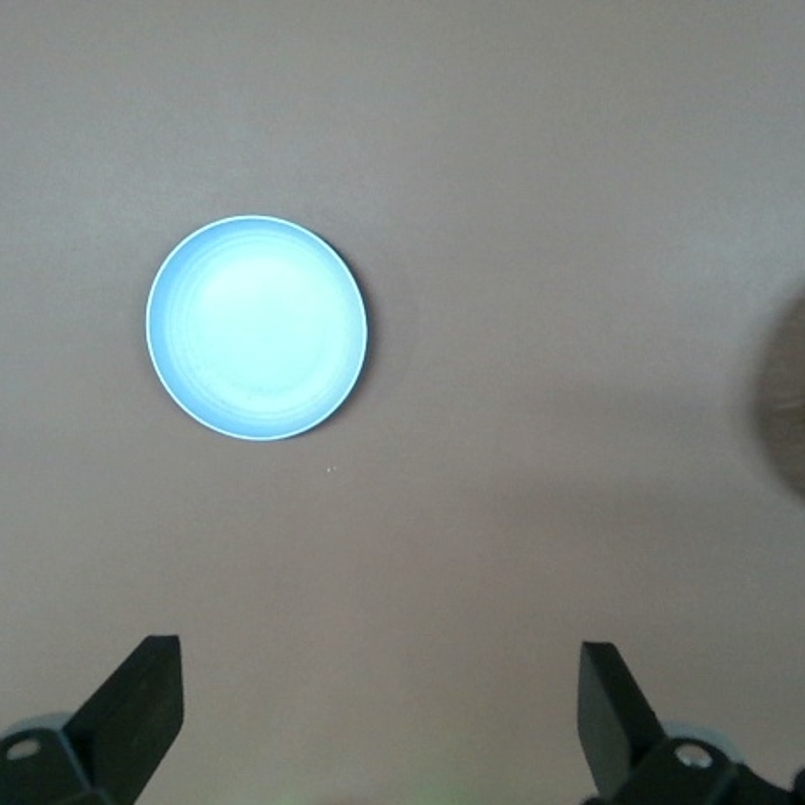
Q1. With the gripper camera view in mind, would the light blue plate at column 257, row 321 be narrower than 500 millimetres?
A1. Yes

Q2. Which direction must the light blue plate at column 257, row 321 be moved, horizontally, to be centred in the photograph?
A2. right

